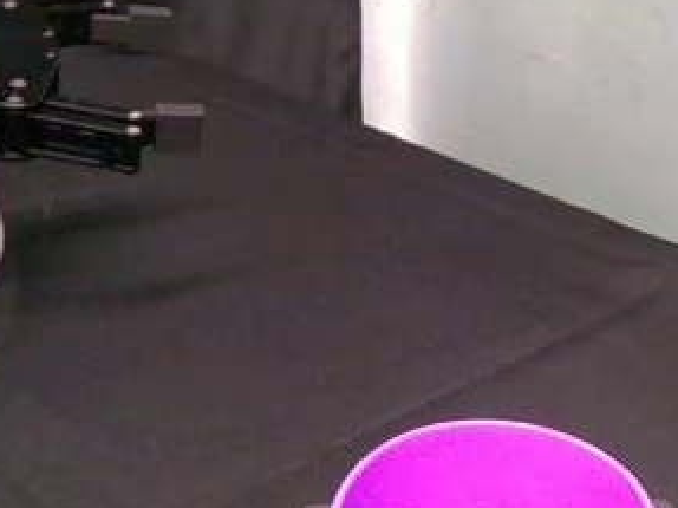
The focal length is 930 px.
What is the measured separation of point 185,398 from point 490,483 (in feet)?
0.71

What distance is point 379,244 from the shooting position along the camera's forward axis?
1.619 ft

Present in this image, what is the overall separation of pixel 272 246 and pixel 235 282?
45 millimetres

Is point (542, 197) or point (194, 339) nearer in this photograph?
point (194, 339)

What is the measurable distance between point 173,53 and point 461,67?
305 mm

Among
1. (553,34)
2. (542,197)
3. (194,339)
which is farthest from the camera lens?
(553,34)

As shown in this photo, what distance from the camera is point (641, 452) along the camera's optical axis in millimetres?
326

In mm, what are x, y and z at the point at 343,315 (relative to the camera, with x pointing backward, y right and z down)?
(-420, 3, 27)

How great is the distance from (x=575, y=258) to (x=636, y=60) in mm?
418

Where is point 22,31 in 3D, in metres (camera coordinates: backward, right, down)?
(-0.374, -0.123, -0.088)

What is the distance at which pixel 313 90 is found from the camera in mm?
1001

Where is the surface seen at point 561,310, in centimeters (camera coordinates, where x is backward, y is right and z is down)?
(-42.5, 10.3, 2.6)

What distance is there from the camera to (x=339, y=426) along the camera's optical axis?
34.3cm

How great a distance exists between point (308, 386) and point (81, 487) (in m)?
0.09

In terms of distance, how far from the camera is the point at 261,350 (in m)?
0.39

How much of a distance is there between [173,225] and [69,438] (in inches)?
7.70

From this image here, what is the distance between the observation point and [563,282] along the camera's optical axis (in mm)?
451

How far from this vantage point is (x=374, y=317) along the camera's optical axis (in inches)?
16.46

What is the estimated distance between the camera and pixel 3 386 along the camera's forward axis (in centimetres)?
36.6

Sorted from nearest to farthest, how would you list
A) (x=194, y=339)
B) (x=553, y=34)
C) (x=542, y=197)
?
(x=194, y=339) < (x=542, y=197) < (x=553, y=34)

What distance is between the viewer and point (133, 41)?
425 mm
